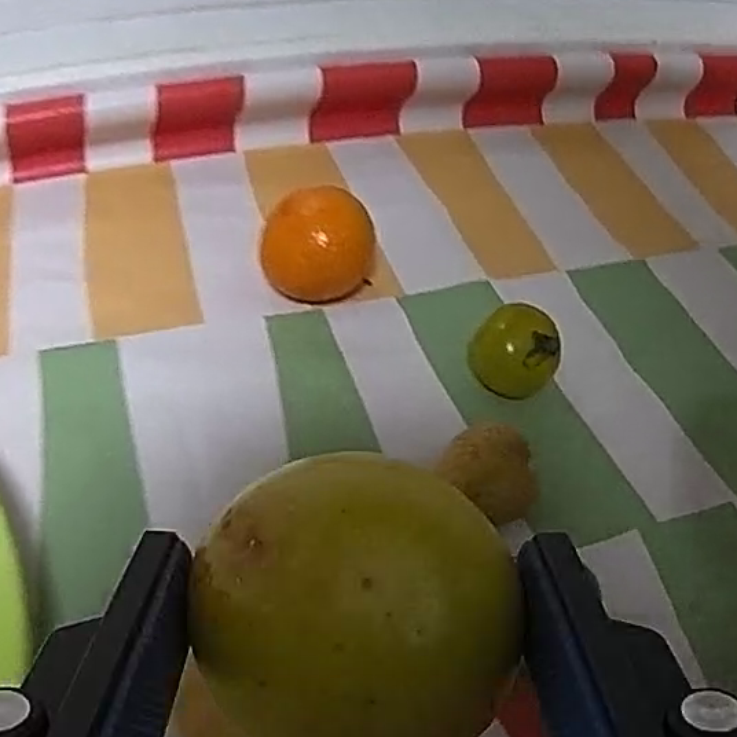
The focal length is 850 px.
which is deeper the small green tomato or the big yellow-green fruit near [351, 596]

The small green tomato

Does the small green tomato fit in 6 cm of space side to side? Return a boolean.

True

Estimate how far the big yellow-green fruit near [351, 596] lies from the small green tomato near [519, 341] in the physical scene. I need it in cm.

17 cm

